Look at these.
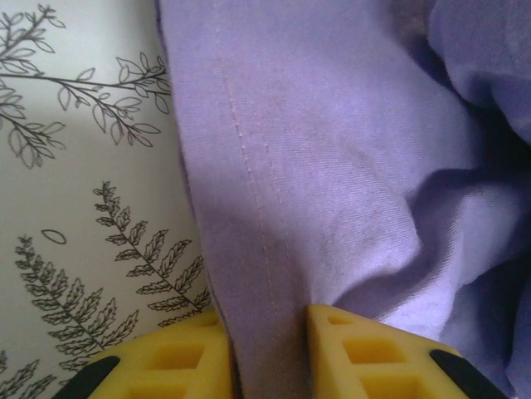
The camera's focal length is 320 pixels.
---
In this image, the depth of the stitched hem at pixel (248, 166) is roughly 0.090 m.
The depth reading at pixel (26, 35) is 0.069 m.
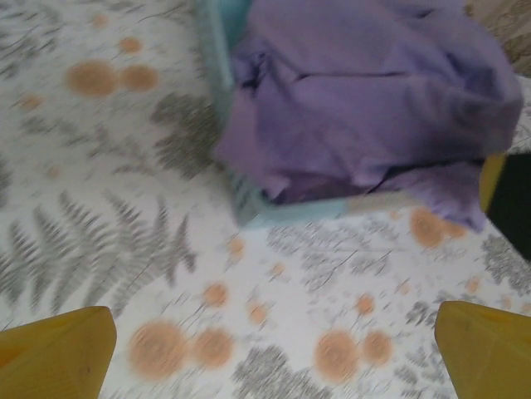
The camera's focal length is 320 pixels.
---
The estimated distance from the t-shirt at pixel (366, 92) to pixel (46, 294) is 0.281 m.
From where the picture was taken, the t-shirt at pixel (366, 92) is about 0.256 m away.
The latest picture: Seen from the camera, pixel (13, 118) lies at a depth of 0.258 m.
